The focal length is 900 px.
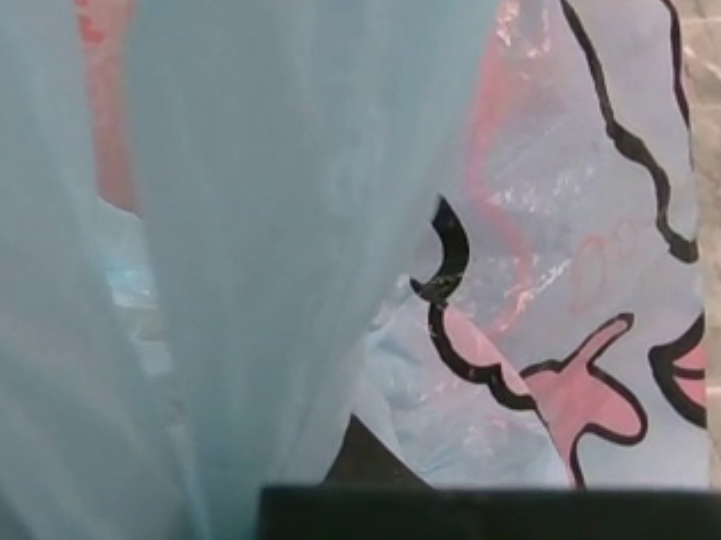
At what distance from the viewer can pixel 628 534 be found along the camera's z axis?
0.034m

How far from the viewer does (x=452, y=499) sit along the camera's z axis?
0.034 meters

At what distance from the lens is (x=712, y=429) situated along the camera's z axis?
26.0 cm

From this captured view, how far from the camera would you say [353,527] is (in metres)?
0.034
